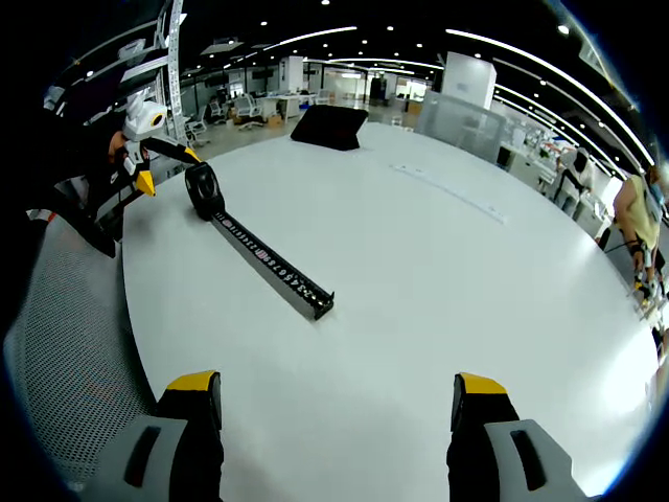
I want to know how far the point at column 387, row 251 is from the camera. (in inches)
10.7 inches
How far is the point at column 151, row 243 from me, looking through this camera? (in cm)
26.9 centimetres
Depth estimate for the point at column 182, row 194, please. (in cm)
36.9 centimetres
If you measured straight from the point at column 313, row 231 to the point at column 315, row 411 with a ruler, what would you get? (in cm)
21.4 centimetres
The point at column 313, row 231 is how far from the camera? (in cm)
28.9 centimetres
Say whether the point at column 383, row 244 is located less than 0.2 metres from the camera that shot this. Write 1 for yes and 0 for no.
0
